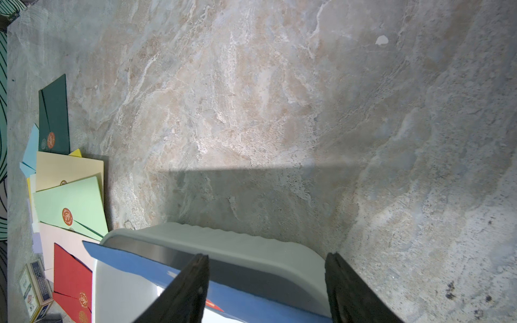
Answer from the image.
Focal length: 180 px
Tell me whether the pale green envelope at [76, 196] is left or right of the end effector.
Confirmed: left.
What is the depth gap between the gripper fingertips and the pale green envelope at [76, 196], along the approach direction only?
The pale green envelope at [76, 196]: 17.7 cm.
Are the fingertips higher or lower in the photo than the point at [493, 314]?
The fingertips are higher in the photo.
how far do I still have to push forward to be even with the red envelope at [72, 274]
13.4 cm along the approach axis.
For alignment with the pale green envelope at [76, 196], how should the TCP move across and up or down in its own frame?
You'd move 31.2 cm left and 9.7 cm down.
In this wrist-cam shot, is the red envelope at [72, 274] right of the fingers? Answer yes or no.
no
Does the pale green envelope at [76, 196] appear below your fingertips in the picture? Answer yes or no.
No.
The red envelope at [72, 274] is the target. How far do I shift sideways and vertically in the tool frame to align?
Shift 33.3 cm left and 21.8 cm down.
